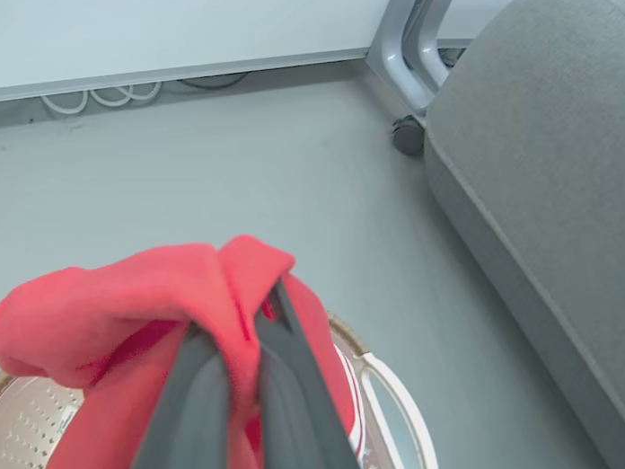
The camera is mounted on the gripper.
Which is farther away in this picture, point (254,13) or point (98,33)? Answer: Point (254,13) is more distant.
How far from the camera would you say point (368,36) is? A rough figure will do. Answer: The camera is 72 centimeters from point (368,36).
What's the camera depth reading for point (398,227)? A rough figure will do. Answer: Close to 65 centimeters.
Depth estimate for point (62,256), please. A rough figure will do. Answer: Depth: 48 centimeters.
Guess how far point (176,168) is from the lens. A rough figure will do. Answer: The depth is 60 centimeters.
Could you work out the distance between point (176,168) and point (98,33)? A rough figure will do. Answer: They're about 19 centimeters apart.
